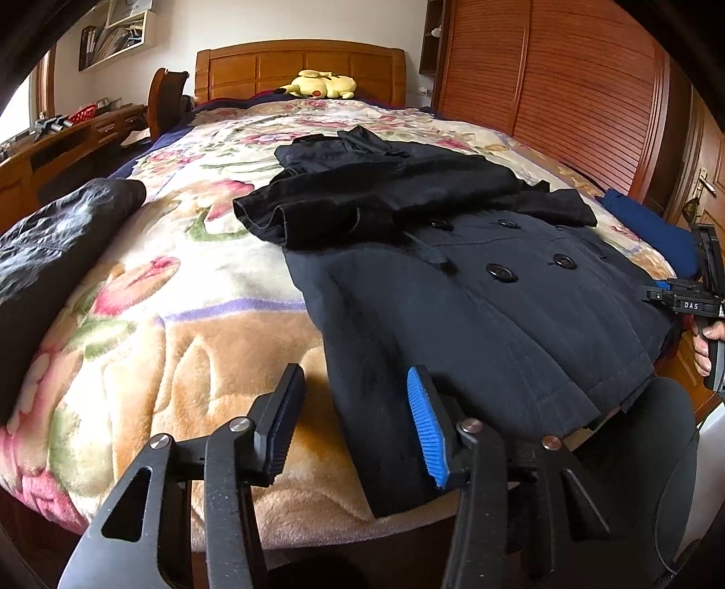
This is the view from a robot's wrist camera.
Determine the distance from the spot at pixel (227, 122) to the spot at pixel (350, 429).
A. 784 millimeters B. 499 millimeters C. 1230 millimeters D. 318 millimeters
C
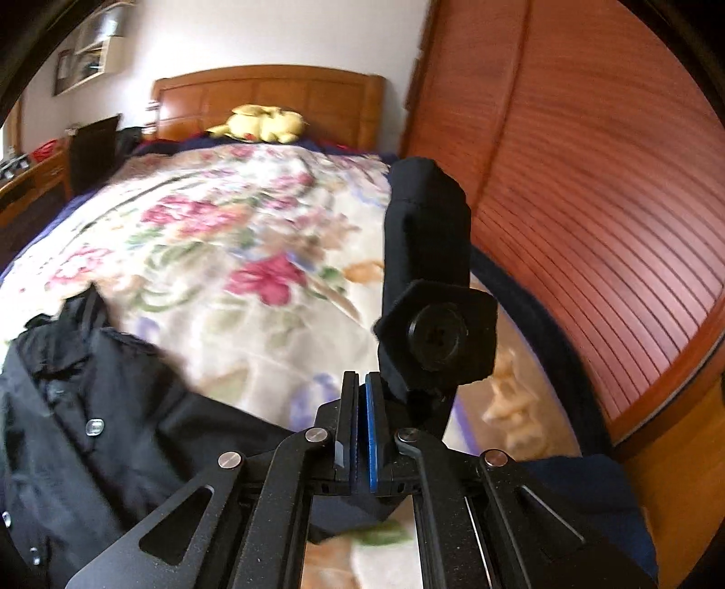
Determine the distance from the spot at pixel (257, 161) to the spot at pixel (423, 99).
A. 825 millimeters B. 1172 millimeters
A
